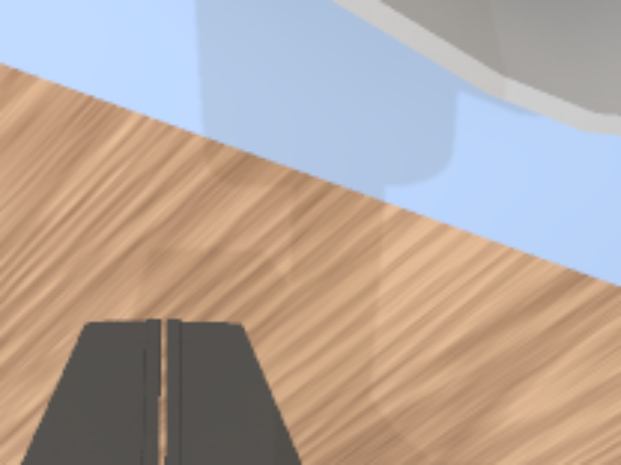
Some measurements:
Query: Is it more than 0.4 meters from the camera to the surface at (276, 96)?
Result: no
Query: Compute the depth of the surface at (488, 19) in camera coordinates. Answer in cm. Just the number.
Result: 14.9
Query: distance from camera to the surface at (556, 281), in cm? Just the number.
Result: 22.5
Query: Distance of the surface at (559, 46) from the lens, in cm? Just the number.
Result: 15.4
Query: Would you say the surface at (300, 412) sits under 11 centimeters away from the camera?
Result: no
